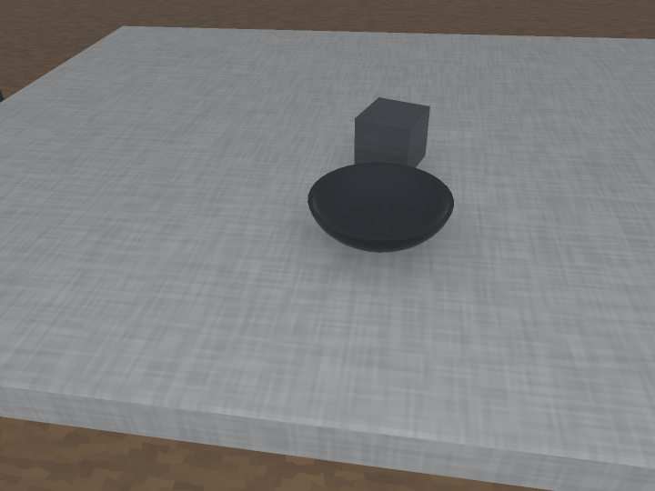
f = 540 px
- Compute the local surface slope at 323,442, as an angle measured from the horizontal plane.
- ~90°
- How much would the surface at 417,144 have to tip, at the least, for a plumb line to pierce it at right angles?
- ~90°
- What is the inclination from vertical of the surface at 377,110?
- ~90°
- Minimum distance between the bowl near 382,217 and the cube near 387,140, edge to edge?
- ~0.8 inches
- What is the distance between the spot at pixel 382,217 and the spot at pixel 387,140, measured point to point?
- ~2.6 inches
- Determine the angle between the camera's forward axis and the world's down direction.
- ~53°
